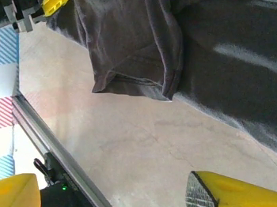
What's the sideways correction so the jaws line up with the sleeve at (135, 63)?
right 25 millimeters
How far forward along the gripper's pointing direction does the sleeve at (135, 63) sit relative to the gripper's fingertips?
218 millimeters
